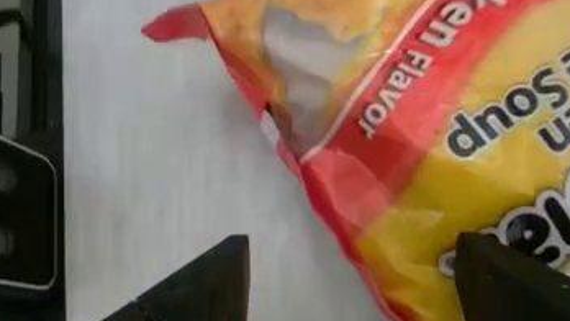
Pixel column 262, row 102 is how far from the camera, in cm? 12.6 cm.
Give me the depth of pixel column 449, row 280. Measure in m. Approximately 0.103 m.
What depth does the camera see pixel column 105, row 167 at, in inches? It's about 6.6 in away.
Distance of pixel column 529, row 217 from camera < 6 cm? Nope.
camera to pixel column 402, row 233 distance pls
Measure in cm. 10.5 cm from the camera.
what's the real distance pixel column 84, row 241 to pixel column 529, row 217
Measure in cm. Just about 12.4 cm.
